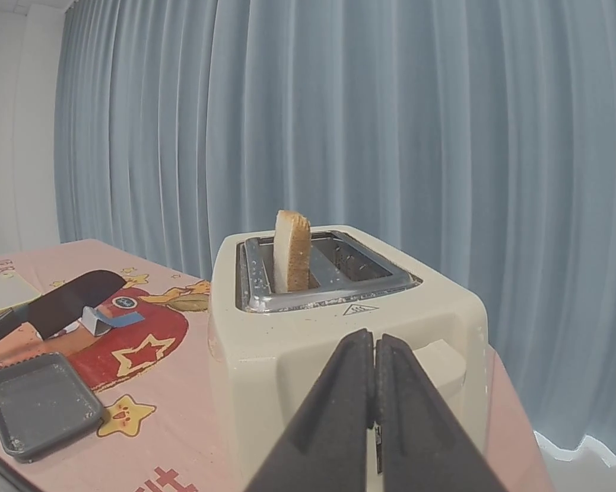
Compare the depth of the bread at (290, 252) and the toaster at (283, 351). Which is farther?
The bread, it's more distant.

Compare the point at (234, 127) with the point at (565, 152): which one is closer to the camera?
Closer: the point at (565, 152)

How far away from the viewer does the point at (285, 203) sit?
Approximately 45 in.

